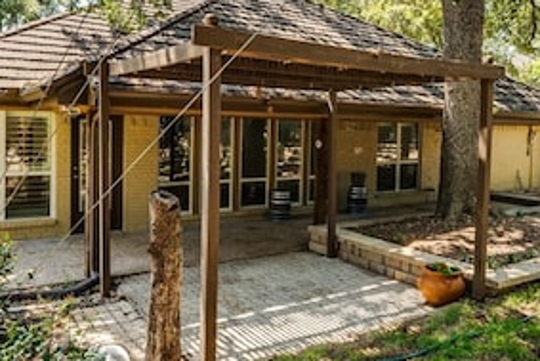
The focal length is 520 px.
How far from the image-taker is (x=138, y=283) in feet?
22.3

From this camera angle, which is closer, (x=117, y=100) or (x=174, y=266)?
(x=174, y=266)

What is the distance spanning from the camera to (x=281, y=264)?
773cm

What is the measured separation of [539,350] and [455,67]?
3.00 metres

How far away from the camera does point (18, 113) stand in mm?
8787

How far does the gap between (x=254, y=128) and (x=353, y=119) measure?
241 centimetres

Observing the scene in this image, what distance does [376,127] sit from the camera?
12.9m

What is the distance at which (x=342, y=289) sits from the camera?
680cm

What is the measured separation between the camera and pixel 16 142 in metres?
8.90

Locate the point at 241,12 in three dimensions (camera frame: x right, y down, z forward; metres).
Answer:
(-0.47, -2.82, 8.39)

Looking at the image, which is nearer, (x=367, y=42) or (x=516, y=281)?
(x=516, y=281)

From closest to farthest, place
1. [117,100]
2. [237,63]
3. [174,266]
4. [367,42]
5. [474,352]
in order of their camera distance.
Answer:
[174,266] → [474,352] → [237,63] → [117,100] → [367,42]

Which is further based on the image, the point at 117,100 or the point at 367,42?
the point at 367,42

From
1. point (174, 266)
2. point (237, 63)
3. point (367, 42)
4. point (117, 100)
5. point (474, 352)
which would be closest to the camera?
point (174, 266)

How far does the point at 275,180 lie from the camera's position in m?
11.7

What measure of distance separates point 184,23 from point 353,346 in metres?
4.18

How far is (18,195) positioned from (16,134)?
108 centimetres

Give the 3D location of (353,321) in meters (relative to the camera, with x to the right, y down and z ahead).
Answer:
(0.92, 1.52, 5.76)

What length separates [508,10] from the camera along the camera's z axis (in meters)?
14.1

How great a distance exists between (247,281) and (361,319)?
1.73 metres

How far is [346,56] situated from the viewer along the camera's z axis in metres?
4.70

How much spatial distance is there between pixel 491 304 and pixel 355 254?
218cm

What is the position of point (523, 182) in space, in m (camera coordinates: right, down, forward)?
(7.94, 0.00, 16.20)
